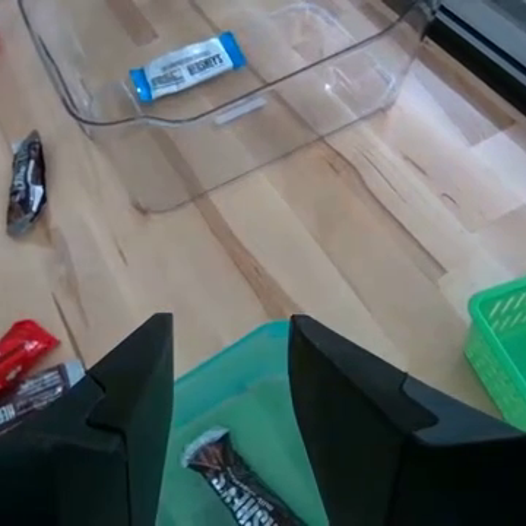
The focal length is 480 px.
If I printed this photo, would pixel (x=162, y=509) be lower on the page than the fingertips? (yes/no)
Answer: Yes
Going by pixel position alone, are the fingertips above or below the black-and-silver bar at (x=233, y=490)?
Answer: Above
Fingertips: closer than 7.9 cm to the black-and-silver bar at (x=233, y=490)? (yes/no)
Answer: No
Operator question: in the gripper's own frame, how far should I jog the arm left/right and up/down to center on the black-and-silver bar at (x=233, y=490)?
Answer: 0.8 cm to the right, then 14.2 cm down
